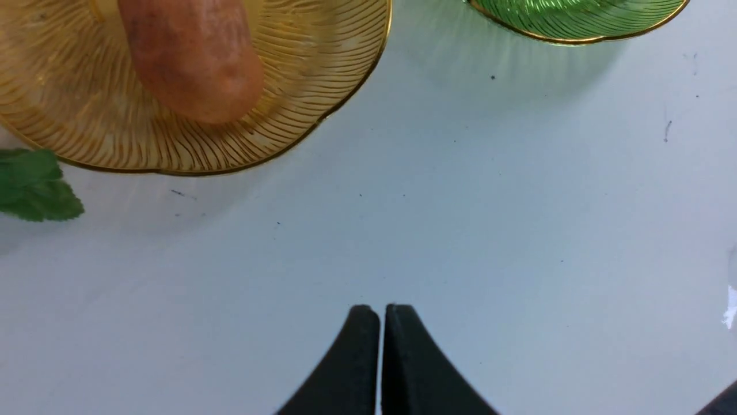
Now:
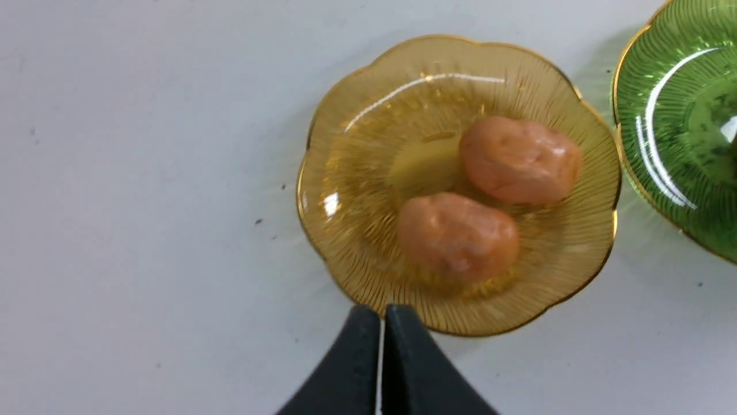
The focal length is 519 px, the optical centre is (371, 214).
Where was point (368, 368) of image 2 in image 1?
on the gripper
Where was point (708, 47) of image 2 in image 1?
out of view
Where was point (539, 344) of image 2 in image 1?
[324, 173]
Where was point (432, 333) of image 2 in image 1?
[183, 184]
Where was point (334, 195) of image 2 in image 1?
out of view
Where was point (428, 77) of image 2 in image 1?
out of view
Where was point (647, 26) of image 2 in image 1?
out of view
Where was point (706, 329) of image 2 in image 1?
[503, 125]
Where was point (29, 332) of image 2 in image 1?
out of view
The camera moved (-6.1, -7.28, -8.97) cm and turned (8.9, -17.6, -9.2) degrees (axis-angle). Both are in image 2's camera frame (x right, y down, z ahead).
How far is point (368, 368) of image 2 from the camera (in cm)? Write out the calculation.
In image 1: it moves with the camera, so can't triangulate
Depth ≈ 8.8 cm
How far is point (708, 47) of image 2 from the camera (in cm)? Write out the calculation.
In image 1: out of view, so can't triangulate
Depth ≈ 43.7 cm
